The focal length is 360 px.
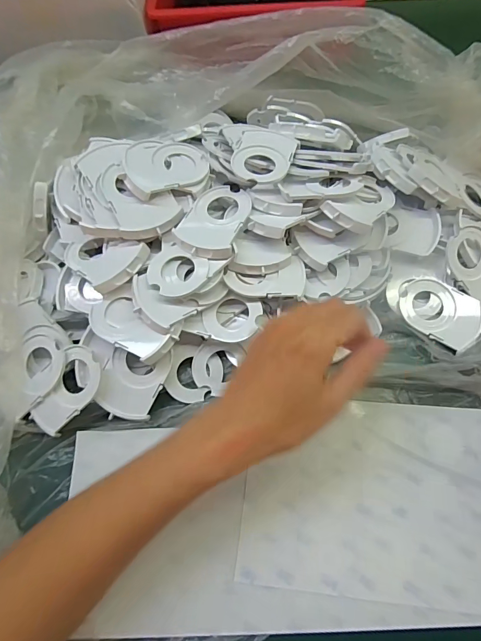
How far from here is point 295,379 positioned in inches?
8.56

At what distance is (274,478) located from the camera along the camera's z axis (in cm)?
30.4

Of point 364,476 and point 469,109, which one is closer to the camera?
point 364,476

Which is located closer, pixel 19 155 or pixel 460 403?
pixel 460 403

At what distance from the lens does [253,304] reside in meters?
0.33

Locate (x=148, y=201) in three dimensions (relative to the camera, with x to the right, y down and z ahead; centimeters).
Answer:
(-8.1, -10.9, 33.6)

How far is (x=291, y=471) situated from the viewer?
0.994 ft

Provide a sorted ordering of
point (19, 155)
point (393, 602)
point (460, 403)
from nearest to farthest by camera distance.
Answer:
1. point (393, 602)
2. point (460, 403)
3. point (19, 155)

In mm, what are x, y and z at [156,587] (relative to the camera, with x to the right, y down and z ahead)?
(-59, 195, 283)

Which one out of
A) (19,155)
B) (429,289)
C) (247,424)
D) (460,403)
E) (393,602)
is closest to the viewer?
(247,424)

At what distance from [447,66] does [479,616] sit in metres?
0.48

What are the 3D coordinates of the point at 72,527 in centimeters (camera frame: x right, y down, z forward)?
(-9.9, 12.4, 23.6)

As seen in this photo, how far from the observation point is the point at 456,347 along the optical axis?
0.32 meters

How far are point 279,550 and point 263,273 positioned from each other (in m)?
0.22

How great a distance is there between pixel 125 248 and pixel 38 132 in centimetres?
18.1

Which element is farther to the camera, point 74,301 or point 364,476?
point 74,301

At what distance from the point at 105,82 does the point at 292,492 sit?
0.49m

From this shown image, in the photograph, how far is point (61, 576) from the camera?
0.735 ft

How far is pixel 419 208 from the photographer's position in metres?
0.35

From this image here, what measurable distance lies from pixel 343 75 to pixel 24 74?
33.4 cm

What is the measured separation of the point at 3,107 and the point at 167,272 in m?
0.25

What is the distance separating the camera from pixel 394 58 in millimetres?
338

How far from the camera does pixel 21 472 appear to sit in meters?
0.33
